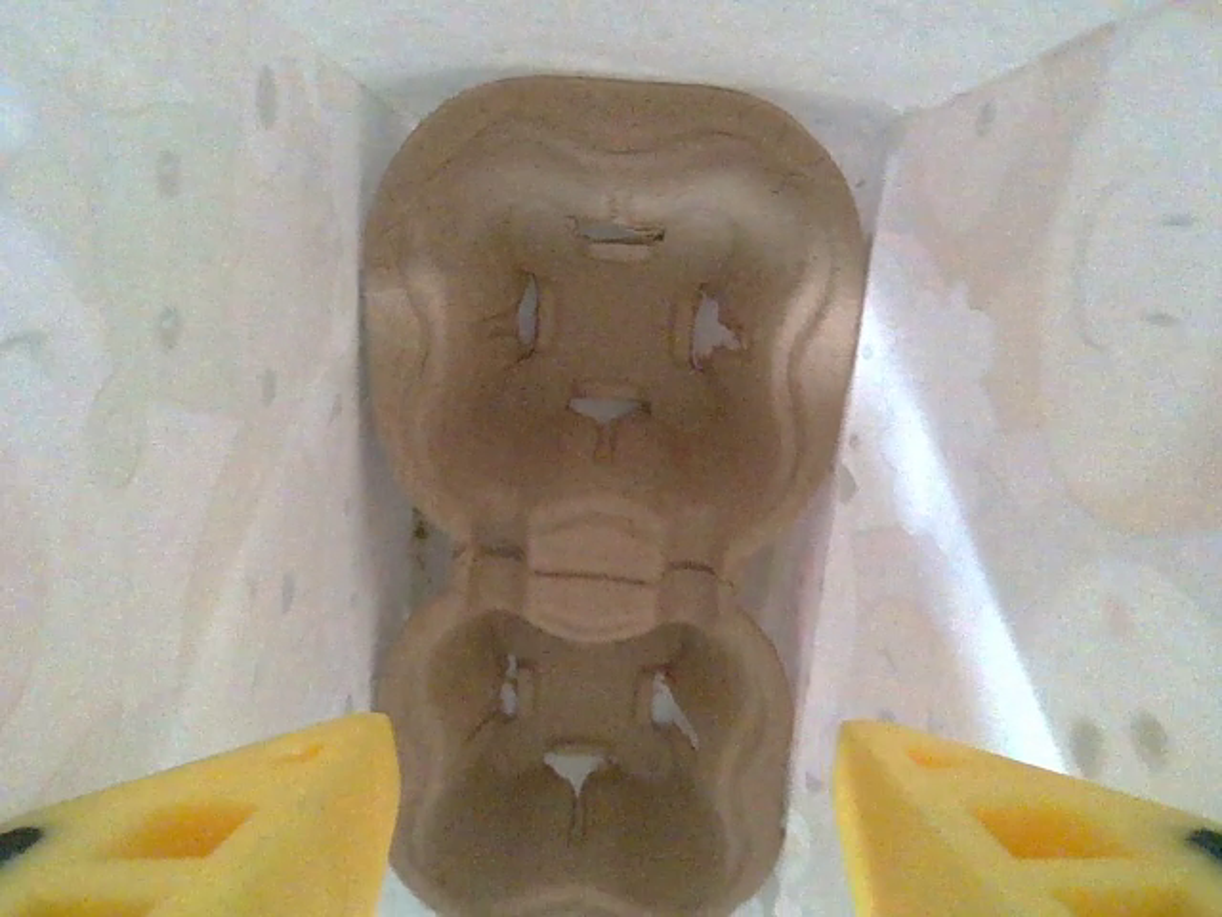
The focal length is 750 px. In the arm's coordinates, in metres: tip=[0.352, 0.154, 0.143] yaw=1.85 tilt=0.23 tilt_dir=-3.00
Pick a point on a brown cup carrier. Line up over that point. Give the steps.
Brown cup carrier: at (608, 478)
Where the gripper would land: (605, 543)
Error right in the picture ≈ 0.000 m
Error up in the picture ≈ 0.016 m
Picture right, in the arm's axes = (cos(yaw), sin(yaw)) = (cos(1.85), sin(1.85)) = (-0.276, 0.961)
Picture up, in the arm's axes = (-sin(yaw), cos(yaw)) = (-0.961, -0.276)
Move = error right * picture right + error up * picture up = 0.000 * (-0.276, 0.961) + 0.016 * (-0.961, -0.276) = (-0.015, -0.004) m
Target = tip + move = (0.352, 0.154) + (-0.015, -0.004) = (0.337, 0.150) m
Length of the move = sqrt((-0.015)^2 + (-0.004)^2) = 0.016 m
Already lined up (within 0.02 m)? 0.016 < 0.02, so yes
